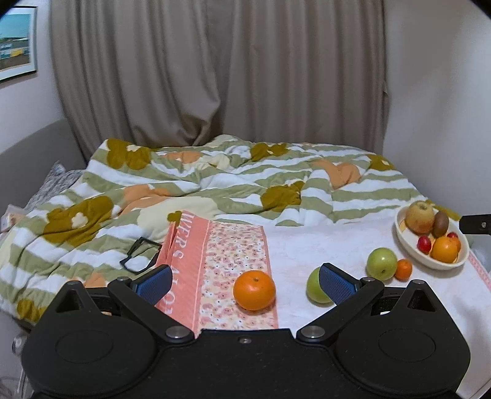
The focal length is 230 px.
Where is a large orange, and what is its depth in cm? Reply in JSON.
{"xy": [254, 290], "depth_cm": 28.9}
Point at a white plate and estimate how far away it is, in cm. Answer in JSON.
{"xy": [420, 257], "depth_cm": 32.1}
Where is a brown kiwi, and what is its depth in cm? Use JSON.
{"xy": [440, 225], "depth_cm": 36.0}
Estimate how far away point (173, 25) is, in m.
0.900
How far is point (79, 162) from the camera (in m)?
1.244
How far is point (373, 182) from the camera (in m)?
0.931
